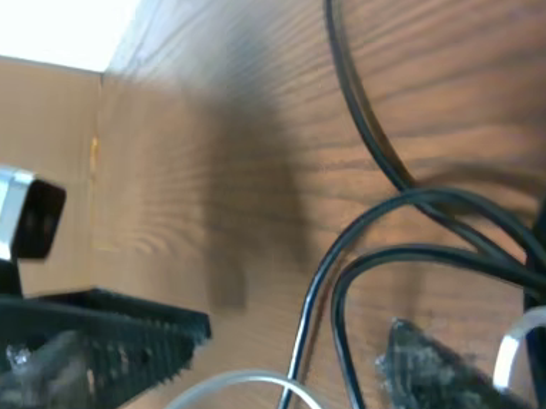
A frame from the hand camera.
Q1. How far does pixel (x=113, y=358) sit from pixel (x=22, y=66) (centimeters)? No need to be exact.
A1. 81 centimeters

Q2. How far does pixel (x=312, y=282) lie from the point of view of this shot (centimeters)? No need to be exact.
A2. 21 centimeters

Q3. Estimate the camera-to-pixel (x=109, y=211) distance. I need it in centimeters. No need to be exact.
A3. 69 centimeters

